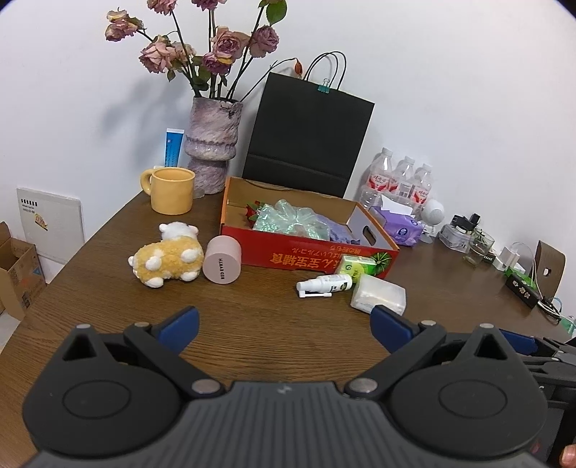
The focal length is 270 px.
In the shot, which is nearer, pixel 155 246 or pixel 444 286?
pixel 155 246

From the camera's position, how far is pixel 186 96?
619 mm

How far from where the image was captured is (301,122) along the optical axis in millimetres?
562

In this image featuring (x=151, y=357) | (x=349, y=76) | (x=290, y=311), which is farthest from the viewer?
(x=349, y=76)

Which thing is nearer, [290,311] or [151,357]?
[151,357]

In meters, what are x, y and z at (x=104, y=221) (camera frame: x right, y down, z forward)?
(-0.638, -0.073, 0.794)

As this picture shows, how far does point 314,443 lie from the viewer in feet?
0.133

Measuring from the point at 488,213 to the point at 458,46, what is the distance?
0.617 m

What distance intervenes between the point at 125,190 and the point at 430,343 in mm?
894

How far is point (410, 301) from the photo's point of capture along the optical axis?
1.532ft

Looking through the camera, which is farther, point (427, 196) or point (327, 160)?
point (427, 196)

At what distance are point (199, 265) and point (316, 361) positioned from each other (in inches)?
7.95

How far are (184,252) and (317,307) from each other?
20.9 centimetres

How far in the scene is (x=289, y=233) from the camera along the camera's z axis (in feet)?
1.710

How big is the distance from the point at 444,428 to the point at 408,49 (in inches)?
32.61

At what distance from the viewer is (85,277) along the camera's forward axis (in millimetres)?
309

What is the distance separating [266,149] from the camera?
58.8cm

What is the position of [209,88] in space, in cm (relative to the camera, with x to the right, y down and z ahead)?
(-18.0, -36.4, 54.5)

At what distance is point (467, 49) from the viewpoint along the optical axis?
1.711 ft

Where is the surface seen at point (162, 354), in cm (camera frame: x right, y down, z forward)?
(-3.8, 3.5, 7.2)

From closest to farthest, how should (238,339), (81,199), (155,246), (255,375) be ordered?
1. (255,375)
2. (238,339)
3. (155,246)
4. (81,199)

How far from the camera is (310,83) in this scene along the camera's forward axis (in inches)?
20.50

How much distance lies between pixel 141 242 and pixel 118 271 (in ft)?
0.281
